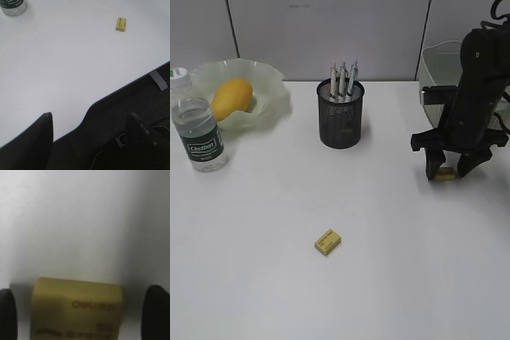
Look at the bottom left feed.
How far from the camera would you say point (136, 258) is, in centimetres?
11.2 cm
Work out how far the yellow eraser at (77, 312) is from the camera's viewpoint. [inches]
4.3 in
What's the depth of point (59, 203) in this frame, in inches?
4.1 in
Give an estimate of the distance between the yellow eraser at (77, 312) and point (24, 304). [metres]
0.023 m
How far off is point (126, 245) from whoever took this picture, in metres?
0.110 m
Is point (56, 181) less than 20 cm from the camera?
yep
